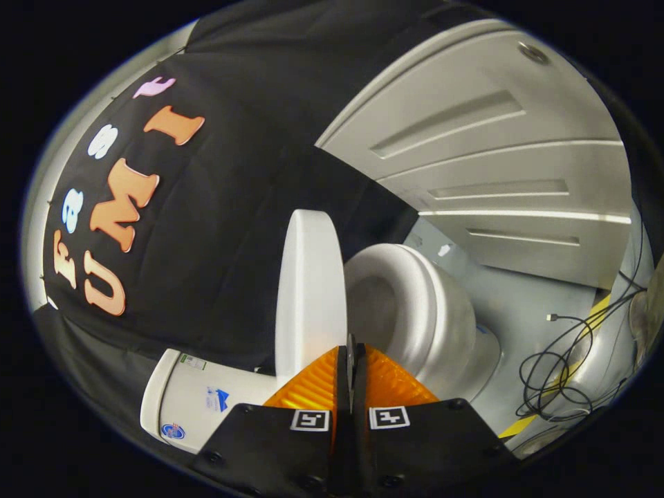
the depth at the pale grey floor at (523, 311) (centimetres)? 33.3 cm
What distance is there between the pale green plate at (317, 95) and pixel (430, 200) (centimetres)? I don't see a pale green plate.
